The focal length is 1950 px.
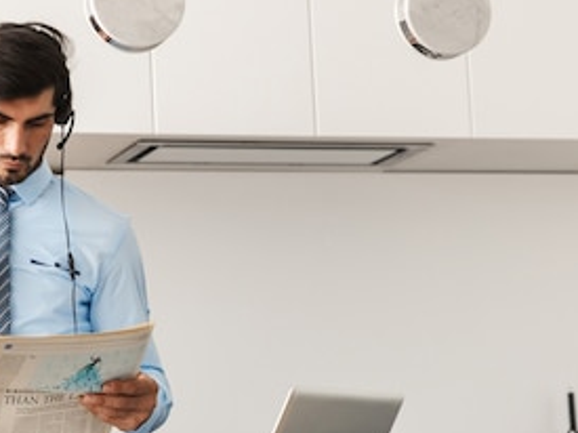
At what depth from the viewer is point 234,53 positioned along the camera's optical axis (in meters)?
4.31

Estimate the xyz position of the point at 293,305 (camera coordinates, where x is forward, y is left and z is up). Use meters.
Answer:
(4.78, -0.01, -0.22)

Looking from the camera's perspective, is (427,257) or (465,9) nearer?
(465,9)

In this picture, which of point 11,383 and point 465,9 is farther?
point 465,9

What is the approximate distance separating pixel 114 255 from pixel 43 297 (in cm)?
13

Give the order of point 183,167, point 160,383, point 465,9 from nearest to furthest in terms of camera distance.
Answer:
point 160,383 → point 465,9 → point 183,167

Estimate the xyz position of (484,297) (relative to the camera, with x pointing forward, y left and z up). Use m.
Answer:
(4.96, -0.50, -0.21)

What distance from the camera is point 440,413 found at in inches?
191

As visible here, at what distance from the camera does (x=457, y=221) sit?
495 centimetres

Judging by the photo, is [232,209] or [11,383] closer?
[11,383]

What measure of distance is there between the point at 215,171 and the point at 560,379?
104cm

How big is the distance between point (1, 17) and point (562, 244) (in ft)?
5.49

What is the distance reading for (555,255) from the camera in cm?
503

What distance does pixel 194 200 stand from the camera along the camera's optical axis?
15.5ft

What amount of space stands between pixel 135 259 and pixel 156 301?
161 centimetres

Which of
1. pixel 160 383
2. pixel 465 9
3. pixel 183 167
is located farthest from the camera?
pixel 183 167

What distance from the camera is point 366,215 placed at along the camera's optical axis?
192 inches

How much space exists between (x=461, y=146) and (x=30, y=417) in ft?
7.46

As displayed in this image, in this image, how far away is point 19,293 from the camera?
293 cm

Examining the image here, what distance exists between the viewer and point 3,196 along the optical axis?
3.00 metres

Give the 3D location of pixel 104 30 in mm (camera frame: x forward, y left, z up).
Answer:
(3500, 333, 335)

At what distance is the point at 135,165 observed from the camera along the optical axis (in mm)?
4596

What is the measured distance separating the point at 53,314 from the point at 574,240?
2.36 meters
